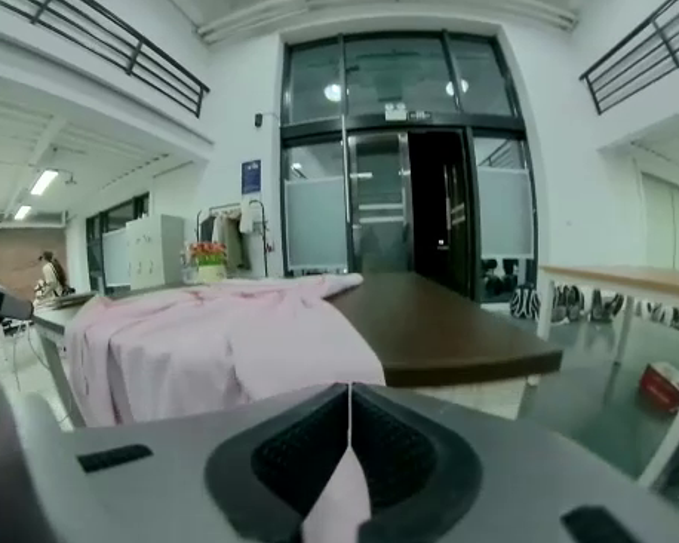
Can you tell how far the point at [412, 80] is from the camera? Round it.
2.60m.

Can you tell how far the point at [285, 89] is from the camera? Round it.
2.91m.

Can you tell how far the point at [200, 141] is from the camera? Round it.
2.65m.

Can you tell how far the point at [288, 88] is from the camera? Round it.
2.92m.

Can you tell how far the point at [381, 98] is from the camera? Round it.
2.71m.

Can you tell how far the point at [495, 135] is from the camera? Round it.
2.43m.

